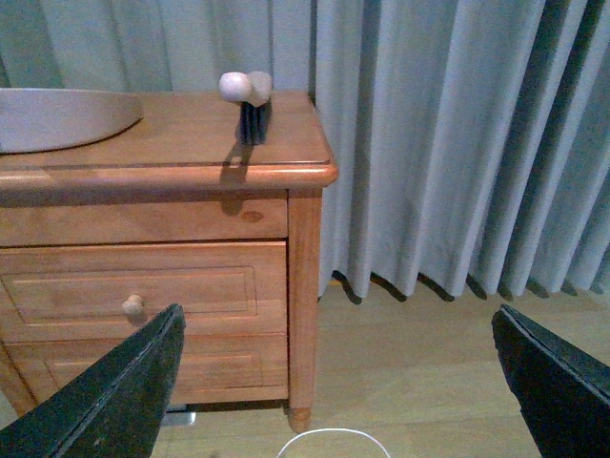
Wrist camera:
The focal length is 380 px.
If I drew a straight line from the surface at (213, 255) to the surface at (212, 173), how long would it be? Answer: Roughly 11.2 cm
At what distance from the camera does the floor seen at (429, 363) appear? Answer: Roughly 86.1 cm
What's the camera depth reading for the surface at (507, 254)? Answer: Roughly 93.5 cm
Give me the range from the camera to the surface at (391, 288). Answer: Roughly 108.3 cm
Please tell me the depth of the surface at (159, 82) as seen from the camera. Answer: Roughly 72.7 cm
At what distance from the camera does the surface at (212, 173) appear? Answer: Roughly 37.6 cm
